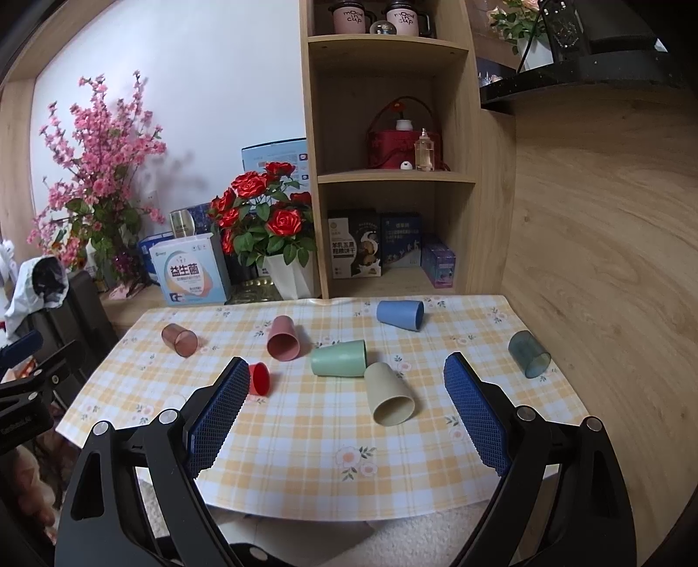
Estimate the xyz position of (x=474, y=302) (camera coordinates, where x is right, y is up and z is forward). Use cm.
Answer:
(37.7, -3.6, 71.8)

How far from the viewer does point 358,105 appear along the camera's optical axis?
0.79 m

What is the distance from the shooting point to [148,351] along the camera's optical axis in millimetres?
593

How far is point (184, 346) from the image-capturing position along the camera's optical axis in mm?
567

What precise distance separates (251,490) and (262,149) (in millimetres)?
955

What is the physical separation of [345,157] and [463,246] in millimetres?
512

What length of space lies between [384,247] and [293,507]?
0.86 meters

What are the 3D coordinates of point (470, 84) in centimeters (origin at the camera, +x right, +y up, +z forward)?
(32.7, 53.1, 48.8)

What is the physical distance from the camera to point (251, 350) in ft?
1.98

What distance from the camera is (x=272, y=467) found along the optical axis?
1.119 feet

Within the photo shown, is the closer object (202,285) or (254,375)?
(254,375)

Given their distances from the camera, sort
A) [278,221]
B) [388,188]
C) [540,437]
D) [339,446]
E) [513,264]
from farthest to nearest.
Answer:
[388,188]
[513,264]
[278,221]
[339,446]
[540,437]

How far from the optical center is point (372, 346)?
59.8 cm

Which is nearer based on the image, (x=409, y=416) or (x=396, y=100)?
(x=409, y=416)

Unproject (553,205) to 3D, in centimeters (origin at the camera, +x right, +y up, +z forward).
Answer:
(46.5, 18.8, 44.4)

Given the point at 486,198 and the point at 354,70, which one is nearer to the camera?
the point at 486,198

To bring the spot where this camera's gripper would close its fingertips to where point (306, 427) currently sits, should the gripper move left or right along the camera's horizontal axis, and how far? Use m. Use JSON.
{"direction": "left", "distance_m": 0.064}

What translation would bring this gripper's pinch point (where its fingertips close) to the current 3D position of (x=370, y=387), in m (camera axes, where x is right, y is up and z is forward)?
(0.043, -0.126, 0.304)

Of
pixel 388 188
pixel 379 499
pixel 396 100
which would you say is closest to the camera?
pixel 379 499

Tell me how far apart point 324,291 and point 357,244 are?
0.24 metres

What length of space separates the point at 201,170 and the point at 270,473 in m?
1.08

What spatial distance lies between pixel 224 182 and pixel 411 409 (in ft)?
3.35

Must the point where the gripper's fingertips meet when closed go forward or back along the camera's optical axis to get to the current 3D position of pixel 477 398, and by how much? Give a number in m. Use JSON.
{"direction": "back", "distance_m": 0.047}

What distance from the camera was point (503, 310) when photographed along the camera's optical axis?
2.210ft

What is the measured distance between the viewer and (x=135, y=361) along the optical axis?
552mm

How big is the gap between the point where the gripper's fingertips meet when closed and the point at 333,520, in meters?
0.30

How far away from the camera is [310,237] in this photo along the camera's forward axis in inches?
26.97
